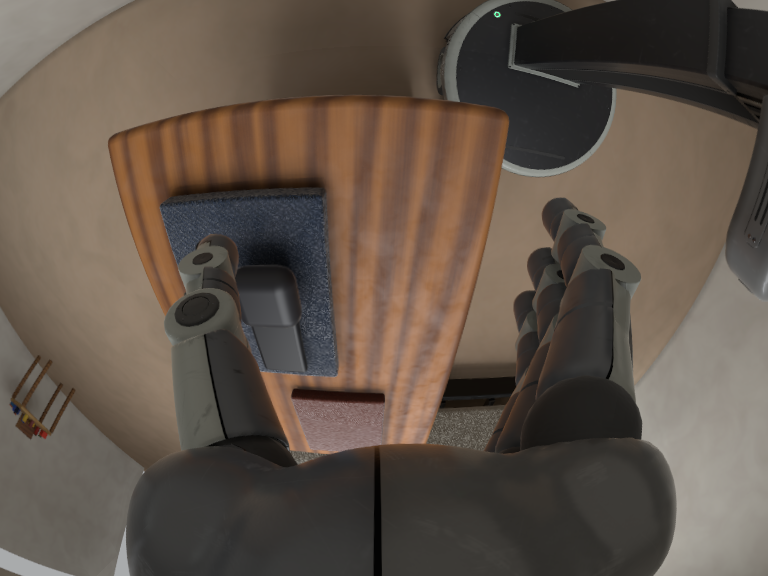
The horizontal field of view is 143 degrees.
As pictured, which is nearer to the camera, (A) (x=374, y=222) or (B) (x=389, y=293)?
(A) (x=374, y=222)

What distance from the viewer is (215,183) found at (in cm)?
35.5

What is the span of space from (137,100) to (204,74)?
371mm

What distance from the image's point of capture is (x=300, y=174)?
35.5 cm

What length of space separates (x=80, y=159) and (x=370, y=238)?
1756mm

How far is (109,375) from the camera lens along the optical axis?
208.7 cm

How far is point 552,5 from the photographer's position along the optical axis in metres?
0.518

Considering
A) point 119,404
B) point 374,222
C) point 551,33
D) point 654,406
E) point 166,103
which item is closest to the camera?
point 374,222

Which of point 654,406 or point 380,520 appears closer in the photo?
point 380,520

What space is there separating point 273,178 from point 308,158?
0.053 metres

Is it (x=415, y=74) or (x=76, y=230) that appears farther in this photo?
(x=76, y=230)

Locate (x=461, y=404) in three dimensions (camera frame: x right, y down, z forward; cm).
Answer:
(56.3, 84.6, 208.6)

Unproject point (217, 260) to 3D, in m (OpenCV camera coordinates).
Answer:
(-0.075, -0.012, 0.126)

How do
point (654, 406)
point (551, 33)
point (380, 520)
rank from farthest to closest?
point (654, 406)
point (551, 33)
point (380, 520)

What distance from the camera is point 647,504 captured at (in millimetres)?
22

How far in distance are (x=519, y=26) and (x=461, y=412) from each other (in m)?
1.714

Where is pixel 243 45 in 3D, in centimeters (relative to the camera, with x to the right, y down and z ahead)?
(-50.8, -87.6, 79.0)

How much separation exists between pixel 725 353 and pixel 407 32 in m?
2.723

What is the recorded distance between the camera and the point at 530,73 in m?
0.662

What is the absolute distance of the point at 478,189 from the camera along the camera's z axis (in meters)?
0.367

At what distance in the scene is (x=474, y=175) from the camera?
1.168 feet

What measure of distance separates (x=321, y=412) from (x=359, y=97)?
0.599 meters

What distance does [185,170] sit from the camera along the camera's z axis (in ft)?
1.115
